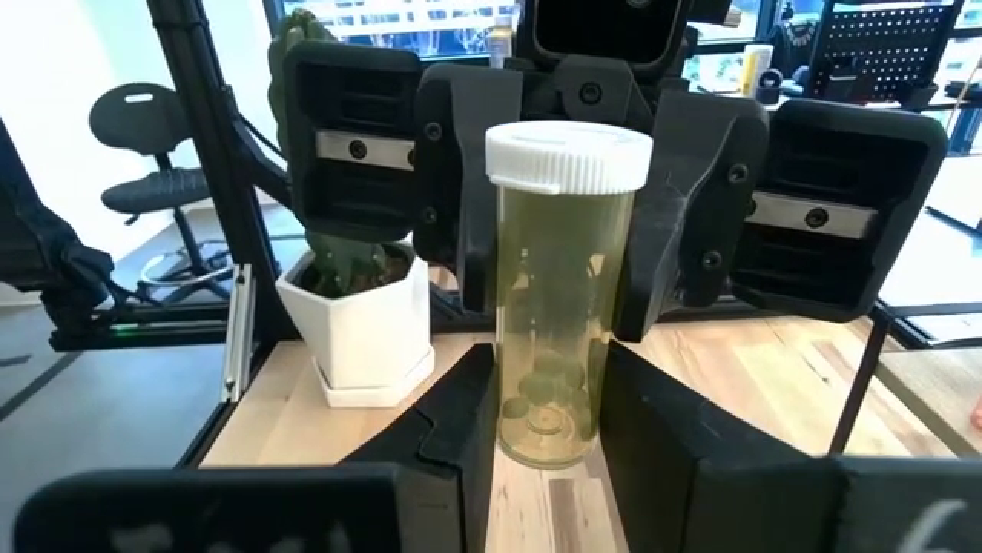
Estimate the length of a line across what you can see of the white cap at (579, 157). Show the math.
Actual size ~ 2.7 cm
Edge pixels: (487, 157), (649, 157)
Size in pixels = 649 - 487 = 162 px
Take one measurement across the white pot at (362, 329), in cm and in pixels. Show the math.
Actual size ~ 12.5 cm
Edge pixels: (299, 332), (428, 324)
Size in pixels = sqrt((428 - 299)**2 + (332 - 324)**2) = 129 px
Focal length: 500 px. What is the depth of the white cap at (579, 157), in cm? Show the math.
Distance = focal length * actual size / size in pixels = 500 * 2.7 / 162 = 8.3 cm
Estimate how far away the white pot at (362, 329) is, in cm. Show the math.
Distance = focal length * actual size / size in pixels = 500 * 12.5 / 129 = 48.4 cm
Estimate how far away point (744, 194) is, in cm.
12.8
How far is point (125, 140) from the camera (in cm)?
222.8
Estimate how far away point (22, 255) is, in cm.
54.0
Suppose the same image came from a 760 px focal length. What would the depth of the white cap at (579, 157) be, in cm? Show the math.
Distance = focal length * actual size / size in pixels = 760 * 2.7 / 162 = 12.7 cm
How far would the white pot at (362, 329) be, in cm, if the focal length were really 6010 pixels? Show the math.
Distance = focal length * actual size / size in pixels = 6010 * 12.5 / 129 = 582.4 cm
